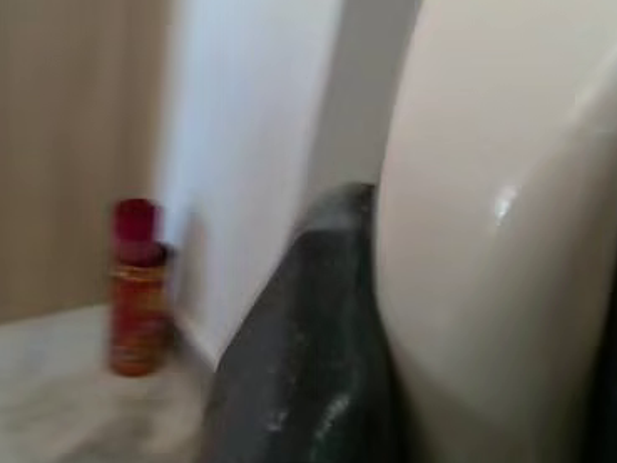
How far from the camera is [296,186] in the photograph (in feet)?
3.05

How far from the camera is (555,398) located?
0.197ft

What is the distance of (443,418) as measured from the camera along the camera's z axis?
6.2 cm

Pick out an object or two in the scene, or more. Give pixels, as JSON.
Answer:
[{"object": "dustpan handle", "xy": [529, 194]}]

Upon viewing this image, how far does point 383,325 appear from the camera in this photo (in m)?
0.06

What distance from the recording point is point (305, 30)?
2.860 feet
